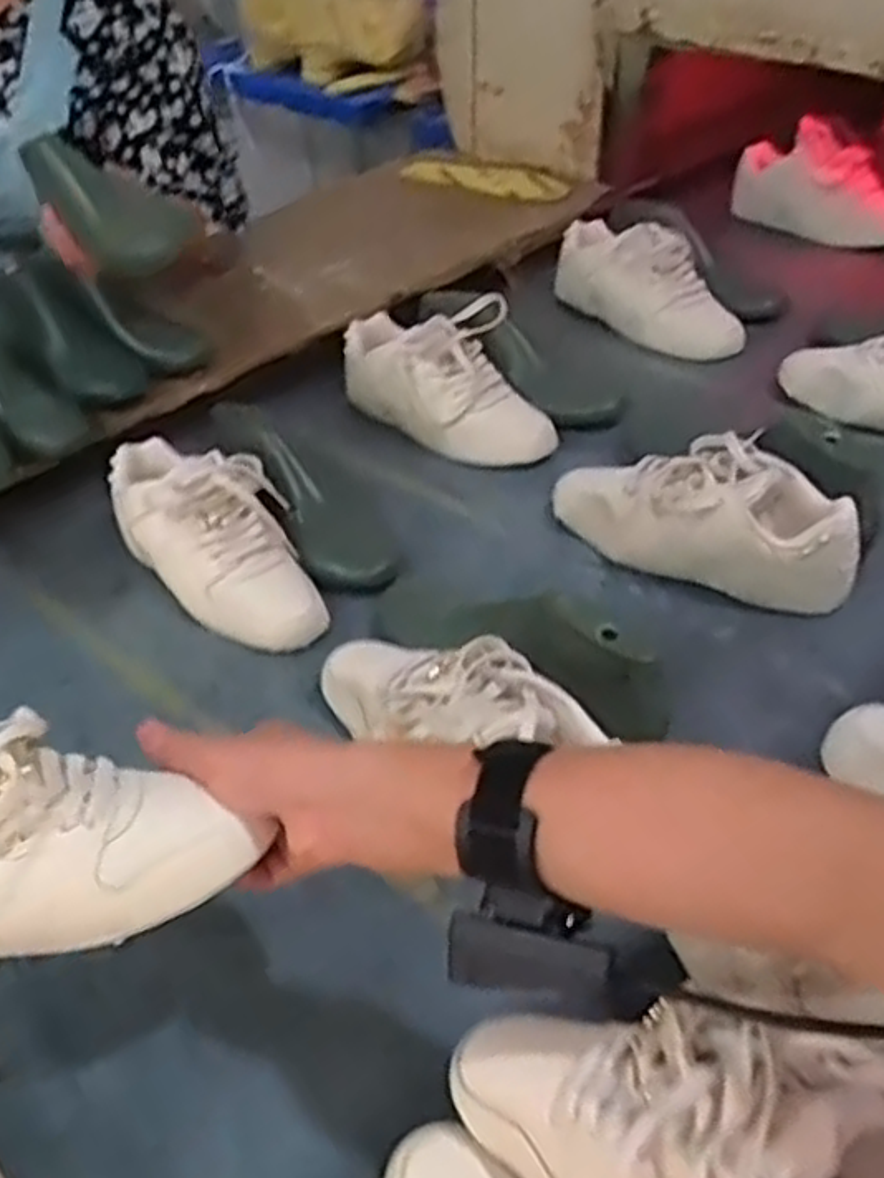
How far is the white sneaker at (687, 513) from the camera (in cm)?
86.0
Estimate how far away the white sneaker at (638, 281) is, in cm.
123.1
